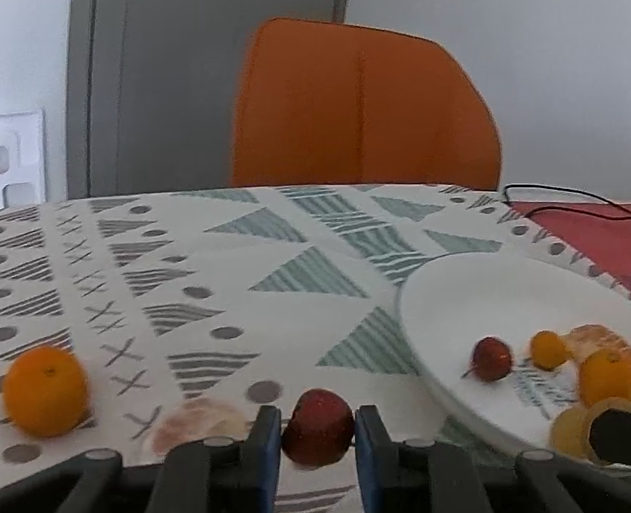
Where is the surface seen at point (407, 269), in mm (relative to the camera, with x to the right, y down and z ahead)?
(70, 10, 408)

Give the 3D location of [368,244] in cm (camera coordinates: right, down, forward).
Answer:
(4.2, -1.0, 43.3)

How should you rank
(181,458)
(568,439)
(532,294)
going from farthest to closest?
(532,294) → (568,439) → (181,458)

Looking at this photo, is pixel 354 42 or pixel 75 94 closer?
pixel 354 42

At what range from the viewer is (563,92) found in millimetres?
1002

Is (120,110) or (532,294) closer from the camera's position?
(532,294)

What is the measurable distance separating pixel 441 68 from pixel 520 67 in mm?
356

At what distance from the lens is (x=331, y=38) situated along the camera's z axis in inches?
31.09

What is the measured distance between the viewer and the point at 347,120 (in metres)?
0.813

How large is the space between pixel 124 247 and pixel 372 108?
22.18 inches

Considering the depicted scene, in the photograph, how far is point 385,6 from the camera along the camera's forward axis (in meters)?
1.500

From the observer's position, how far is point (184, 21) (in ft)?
4.876

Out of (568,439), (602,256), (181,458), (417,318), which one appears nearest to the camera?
(181,458)

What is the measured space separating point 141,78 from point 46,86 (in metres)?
0.288

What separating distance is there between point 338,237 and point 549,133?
0.815 m

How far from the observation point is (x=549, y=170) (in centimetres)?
106.4

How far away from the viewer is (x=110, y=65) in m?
1.445

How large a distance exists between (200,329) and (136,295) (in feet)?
0.176

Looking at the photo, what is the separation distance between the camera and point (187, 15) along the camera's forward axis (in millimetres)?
1479

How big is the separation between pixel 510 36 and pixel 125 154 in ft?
3.769

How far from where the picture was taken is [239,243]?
0.406 metres

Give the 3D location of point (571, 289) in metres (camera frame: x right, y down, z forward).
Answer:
(0.186, 0.022, 0.361)
